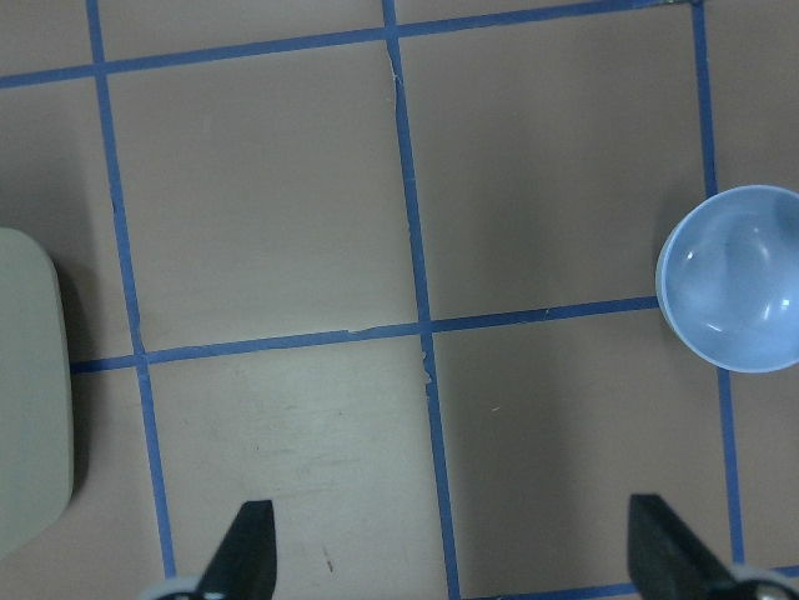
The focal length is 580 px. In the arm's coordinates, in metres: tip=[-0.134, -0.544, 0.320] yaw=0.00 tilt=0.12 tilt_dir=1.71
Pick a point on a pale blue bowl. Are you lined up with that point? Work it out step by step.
Pale blue bowl: pixel (730, 276)
Where the gripper would land: (428, 372)
Gap right in the image: about 0.245 m
Gap up in the image: about 0.074 m
Image right, in the arm's axes = (cos(yaw), sin(yaw)) = (cos(0.00), sin(0.00)) = (1.000, 0.000)
Image up, in the arm's axes = (-sin(yaw), cos(yaw)) = (0.000, 1.000)
Move = gap right * image right + gap up * image up = 0.245 * (1.000, 0.000) + 0.074 * (0.000, 1.000) = (0.245, 0.074) m
Goal = tip + move = (-0.134, -0.544) + (0.245, 0.074) = (0.111, -0.470) m
Distance to move = sqrt(0.245^2 + 0.074^2) = 0.256 m
Lined up (within 0.02 m)? 0.256 >= 0.02, so no
